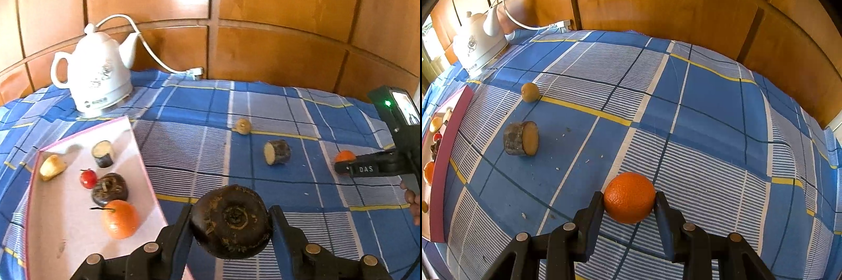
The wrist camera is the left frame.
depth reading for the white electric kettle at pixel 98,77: 30.6 centimeters
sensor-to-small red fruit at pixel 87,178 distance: 21.1 centimeters
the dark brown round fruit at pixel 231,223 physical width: 4.0 centimeters
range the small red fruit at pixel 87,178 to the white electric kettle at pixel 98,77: 22.1 centimeters
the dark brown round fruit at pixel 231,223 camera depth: 9.6 centimeters
